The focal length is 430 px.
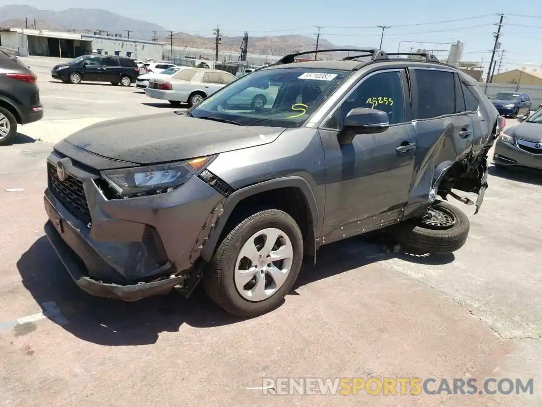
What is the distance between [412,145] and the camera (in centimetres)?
387

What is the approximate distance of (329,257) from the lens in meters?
4.38

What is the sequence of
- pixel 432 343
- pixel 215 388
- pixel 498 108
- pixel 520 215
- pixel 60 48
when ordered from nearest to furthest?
pixel 215 388 → pixel 432 343 → pixel 520 215 → pixel 498 108 → pixel 60 48

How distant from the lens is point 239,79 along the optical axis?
14.7 ft

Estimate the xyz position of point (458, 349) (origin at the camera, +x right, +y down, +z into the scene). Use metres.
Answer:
(1.32, 1.02, 3.04)

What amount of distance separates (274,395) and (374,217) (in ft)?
6.19

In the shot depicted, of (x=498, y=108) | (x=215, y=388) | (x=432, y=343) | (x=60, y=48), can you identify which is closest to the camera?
(x=215, y=388)

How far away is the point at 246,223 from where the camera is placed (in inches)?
113

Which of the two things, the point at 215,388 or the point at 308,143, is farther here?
the point at 308,143

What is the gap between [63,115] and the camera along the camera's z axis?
39.9 ft

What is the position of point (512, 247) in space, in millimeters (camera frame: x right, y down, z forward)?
(2837, 515, 5071)

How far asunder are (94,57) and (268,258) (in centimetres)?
2504

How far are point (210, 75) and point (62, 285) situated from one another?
1505cm

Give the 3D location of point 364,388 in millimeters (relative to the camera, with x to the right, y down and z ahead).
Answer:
(563, 1116, 2614)

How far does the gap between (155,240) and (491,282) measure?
3.24 meters

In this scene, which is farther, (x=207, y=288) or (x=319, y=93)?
(x=319, y=93)

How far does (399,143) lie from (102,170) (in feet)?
8.08

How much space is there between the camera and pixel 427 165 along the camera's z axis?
413cm

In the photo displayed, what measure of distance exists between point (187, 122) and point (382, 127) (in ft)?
5.04

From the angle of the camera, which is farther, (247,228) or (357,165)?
(357,165)

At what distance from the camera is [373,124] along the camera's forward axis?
3169 mm

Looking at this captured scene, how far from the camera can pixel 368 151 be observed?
138 inches

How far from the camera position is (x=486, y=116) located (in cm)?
498
